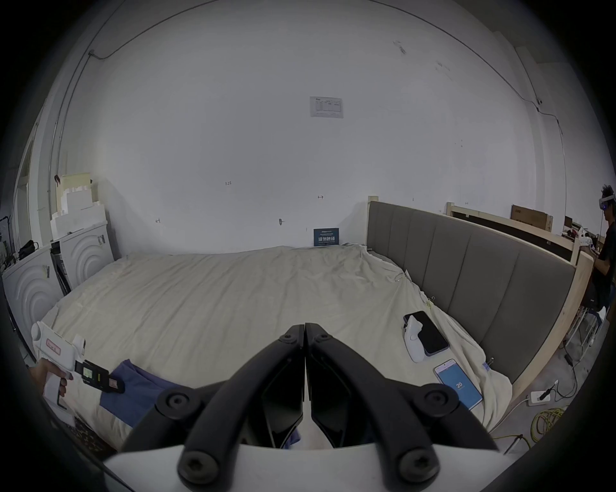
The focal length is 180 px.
Q: Which of the two, the spot at (x=184, y=316) or the spot at (x=329, y=193), is further from the camera?
A: The spot at (x=329, y=193), by depth.
